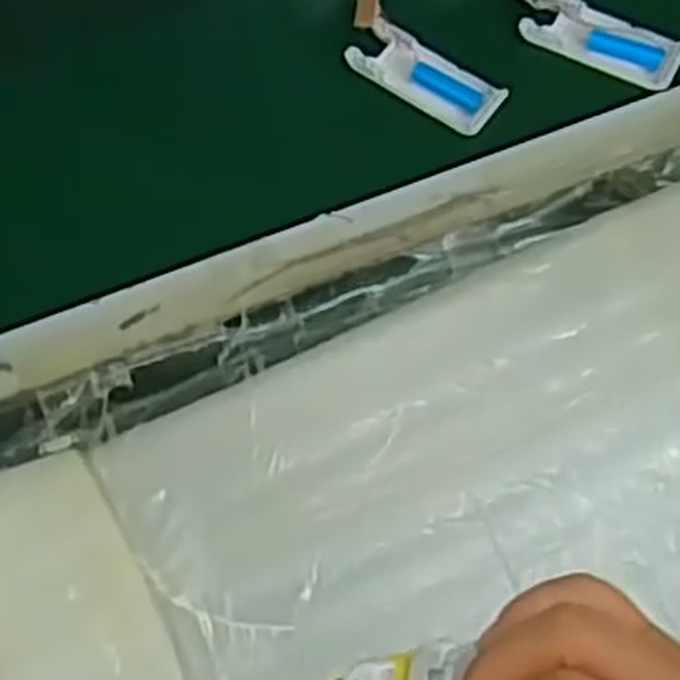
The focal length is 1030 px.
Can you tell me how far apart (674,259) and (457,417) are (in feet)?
0.529

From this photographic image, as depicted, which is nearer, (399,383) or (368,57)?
(399,383)

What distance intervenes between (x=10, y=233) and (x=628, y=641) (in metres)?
0.598

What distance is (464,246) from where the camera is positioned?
63.3cm

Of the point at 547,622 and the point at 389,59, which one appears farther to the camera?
the point at 389,59

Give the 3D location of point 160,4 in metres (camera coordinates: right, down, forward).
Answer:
(-0.134, -0.251, 0.758)

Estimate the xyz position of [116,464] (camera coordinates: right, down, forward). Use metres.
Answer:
(-0.128, 0.071, 0.587)

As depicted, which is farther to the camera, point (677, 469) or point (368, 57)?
point (368, 57)

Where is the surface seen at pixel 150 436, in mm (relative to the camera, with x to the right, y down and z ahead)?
(-110, 56, 593)

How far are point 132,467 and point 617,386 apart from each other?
0.281 meters

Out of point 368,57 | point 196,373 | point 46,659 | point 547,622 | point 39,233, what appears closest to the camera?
point 547,622

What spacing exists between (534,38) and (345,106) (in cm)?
14.9

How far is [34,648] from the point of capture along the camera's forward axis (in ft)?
1.797

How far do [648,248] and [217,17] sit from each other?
0.360m

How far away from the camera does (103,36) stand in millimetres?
757

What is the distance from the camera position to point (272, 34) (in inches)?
29.69

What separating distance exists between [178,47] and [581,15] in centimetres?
29.5

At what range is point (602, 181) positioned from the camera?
2.112 ft

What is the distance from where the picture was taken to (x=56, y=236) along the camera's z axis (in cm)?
78.4

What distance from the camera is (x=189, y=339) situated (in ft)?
2.022

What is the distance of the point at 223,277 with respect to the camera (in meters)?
0.632

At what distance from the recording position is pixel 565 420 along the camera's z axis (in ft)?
1.934

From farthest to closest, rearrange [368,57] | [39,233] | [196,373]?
[39,233] → [368,57] → [196,373]
